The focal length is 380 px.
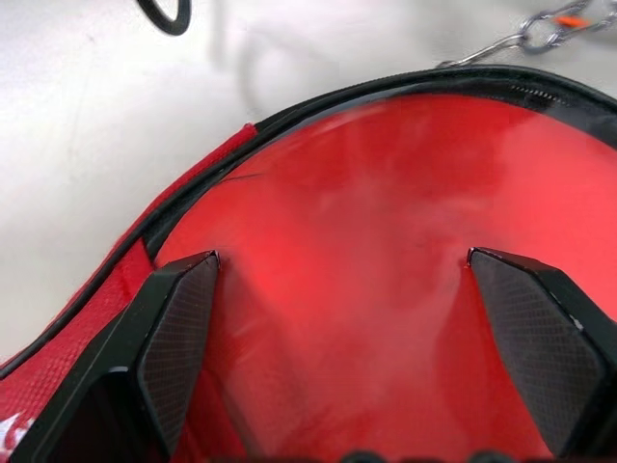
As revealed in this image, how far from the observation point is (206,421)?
8.7 centimetres

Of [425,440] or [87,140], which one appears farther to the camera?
[87,140]

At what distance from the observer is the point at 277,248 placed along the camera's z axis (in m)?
0.103

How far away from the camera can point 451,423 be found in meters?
0.088

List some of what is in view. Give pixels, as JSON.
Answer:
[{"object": "metal chain", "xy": [525, 37]}]

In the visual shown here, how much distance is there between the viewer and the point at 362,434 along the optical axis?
0.088m

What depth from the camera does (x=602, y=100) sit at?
0.116 metres

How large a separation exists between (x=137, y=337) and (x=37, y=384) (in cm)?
4.5

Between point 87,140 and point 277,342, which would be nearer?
point 277,342

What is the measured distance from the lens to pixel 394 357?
0.094m

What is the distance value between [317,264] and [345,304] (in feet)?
0.041

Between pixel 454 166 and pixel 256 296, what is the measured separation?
6.8cm

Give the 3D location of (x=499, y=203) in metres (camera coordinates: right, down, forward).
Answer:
(0.056, -0.008, 0.108)

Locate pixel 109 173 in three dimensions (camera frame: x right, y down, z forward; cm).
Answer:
(-6.8, -2.1, 13.3)

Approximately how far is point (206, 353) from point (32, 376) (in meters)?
0.040

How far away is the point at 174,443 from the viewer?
0.069 m

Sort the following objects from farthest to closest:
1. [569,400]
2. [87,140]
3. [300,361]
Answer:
[87,140] → [300,361] → [569,400]

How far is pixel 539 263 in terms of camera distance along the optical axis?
8.0cm
